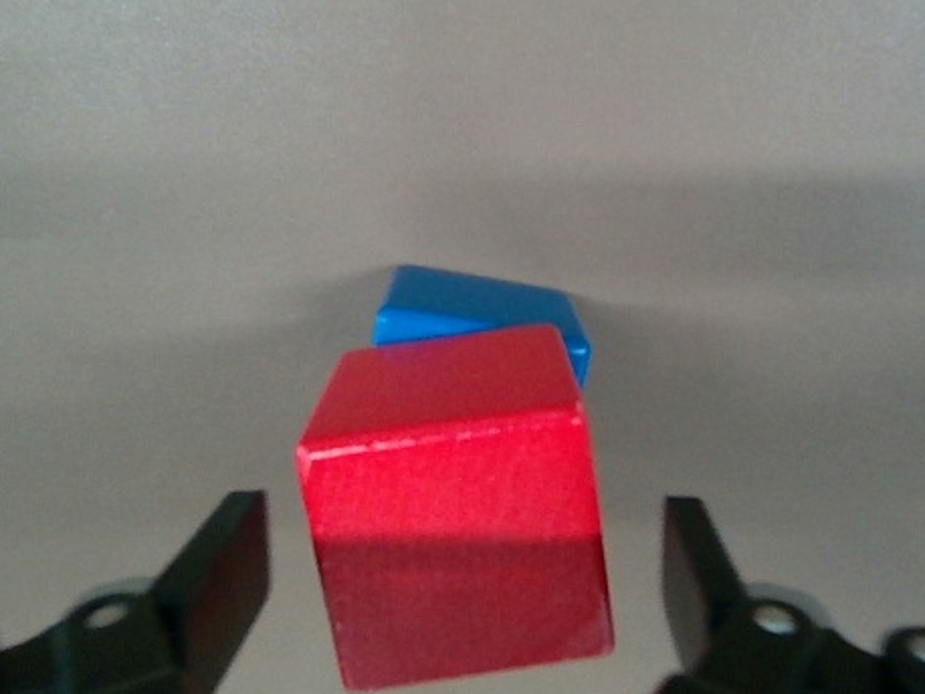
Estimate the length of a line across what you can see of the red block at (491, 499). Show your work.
Physical size ≈ 4.7 cm
Endpoints: (311, 528), (594, 484)
Size in the image = √((594 − 311)² + (528 − 484)²) = 286 px
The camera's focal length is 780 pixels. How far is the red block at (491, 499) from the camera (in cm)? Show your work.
Depth = focal length × physical size ÷ size in the image = 780 × 4.7 ÷ 286 = 12.8 cm
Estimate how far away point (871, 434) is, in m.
0.227
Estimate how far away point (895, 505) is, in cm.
23.0
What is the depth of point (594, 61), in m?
0.208
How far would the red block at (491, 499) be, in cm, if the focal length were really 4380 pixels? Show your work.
Depth = focal length × physical size ÷ size in the image = 4380 × 4.7 ÷ 286 = 72.0 cm
